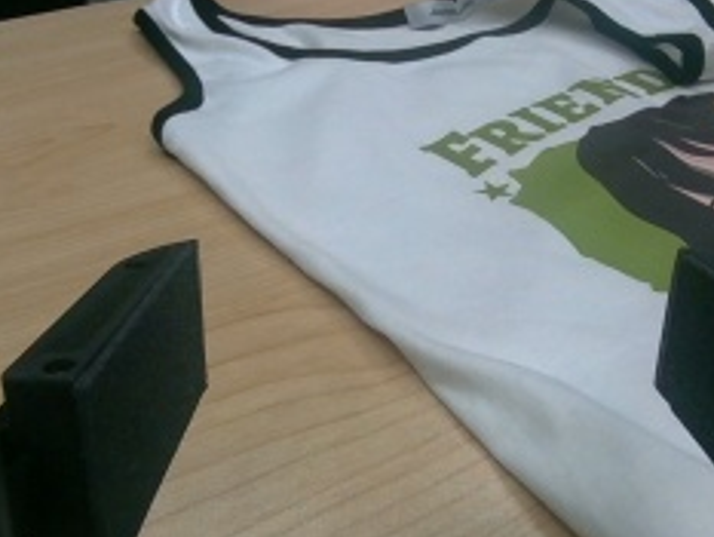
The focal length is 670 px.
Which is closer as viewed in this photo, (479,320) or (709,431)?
(709,431)

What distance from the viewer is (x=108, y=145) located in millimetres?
278

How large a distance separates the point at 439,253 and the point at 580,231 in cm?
4.6

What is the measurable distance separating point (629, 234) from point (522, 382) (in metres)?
0.08

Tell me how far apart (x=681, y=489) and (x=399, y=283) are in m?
0.09

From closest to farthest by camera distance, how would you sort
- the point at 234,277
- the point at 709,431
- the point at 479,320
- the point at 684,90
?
1. the point at 709,431
2. the point at 479,320
3. the point at 234,277
4. the point at 684,90

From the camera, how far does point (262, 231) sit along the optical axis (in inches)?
8.58

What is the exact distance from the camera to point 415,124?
10.68 inches

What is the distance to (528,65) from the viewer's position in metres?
0.31

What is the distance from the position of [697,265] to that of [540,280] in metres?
0.10

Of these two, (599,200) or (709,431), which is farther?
(599,200)

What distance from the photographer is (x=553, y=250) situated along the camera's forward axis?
20.3 cm

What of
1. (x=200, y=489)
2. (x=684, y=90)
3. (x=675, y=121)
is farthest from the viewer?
(x=684, y=90)

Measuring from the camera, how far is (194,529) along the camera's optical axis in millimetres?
143

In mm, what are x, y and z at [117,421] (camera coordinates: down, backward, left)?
(17, -74, 26)

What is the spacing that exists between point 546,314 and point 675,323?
0.274ft

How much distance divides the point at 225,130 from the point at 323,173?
5.4 centimetres

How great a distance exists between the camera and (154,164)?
264 millimetres

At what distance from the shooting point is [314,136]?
264 mm

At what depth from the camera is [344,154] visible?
0.25 m

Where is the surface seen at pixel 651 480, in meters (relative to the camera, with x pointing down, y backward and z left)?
(0.045, -0.142, -0.062)

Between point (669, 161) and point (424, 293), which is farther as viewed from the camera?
point (669, 161)

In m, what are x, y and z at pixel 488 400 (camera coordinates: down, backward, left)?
(0.031, -0.160, -0.031)
